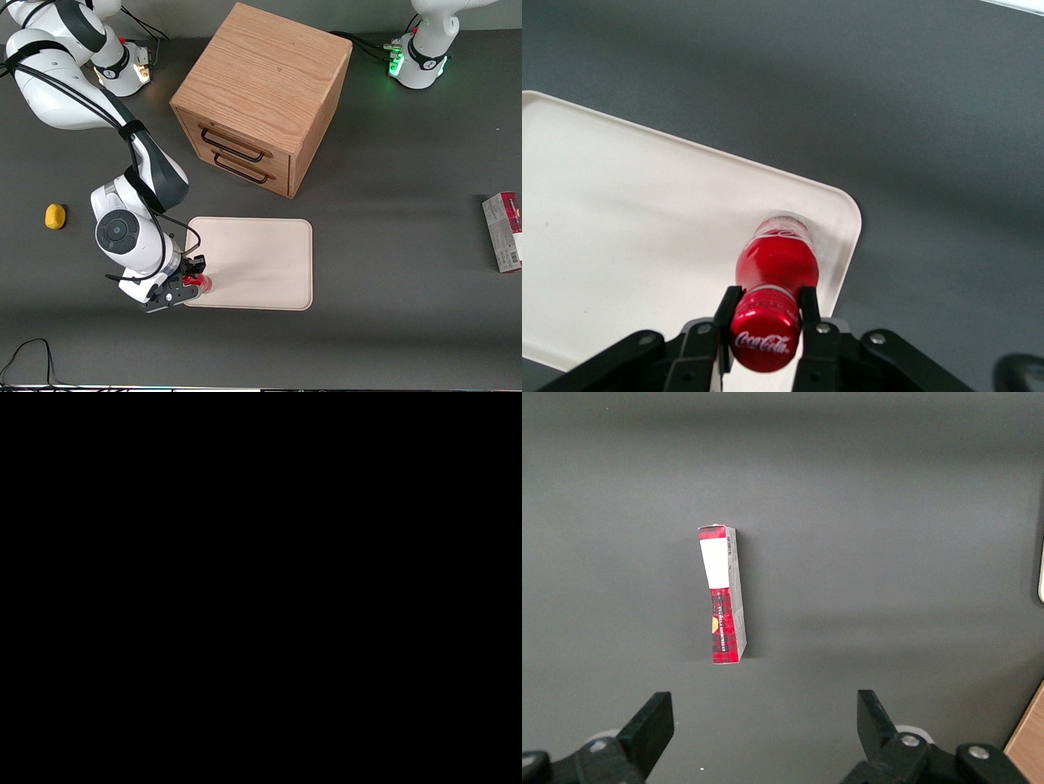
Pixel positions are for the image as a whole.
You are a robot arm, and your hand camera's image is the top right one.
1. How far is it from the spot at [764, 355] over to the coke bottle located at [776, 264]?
5.3 centimetres.
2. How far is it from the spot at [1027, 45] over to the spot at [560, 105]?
45.9 centimetres.
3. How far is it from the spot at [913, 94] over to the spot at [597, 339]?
40.8 centimetres.
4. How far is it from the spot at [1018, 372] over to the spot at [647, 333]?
36.9 centimetres.
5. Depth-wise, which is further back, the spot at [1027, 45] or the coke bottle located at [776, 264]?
The spot at [1027, 45].
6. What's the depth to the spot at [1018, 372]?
31.1 centimetres.
